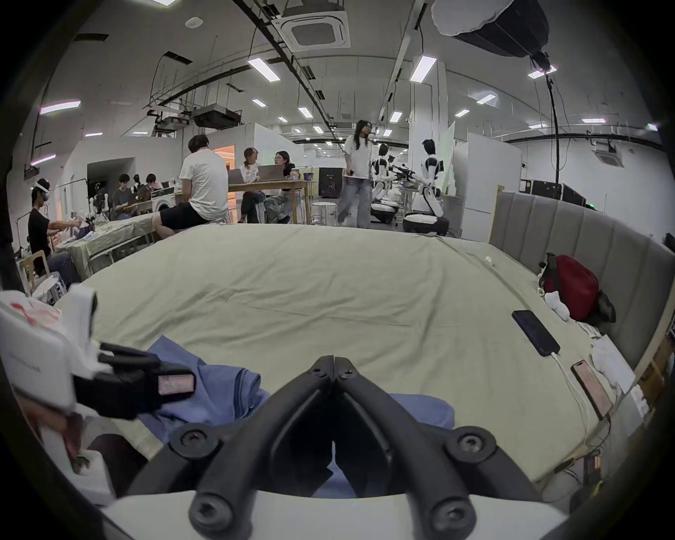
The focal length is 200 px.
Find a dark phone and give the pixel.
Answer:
(535,332)

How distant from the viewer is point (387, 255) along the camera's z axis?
72.2cm

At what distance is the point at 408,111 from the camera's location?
528.7 cm

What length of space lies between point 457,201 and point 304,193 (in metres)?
2.49

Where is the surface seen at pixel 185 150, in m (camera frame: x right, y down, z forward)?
(-5.593, -4.399, 5.098)

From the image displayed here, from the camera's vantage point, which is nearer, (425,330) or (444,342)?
(444,342)

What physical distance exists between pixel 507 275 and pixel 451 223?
3.00 meters

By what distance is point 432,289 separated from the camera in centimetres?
50.2

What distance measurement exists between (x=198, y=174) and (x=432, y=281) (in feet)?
5.86

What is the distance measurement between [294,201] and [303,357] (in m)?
1.85

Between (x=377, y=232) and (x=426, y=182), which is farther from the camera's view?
(x=426, y=182)

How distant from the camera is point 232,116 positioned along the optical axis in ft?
16.09

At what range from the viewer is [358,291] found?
0.48 m

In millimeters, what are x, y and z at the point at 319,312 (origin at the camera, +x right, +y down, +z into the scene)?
(-37, 85, 399)

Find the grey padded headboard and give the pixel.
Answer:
[584,236]

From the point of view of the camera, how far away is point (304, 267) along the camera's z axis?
0.60m

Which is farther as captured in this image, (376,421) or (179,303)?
(179,303)

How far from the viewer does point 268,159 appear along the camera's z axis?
6.63 metres

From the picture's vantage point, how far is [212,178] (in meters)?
1.35
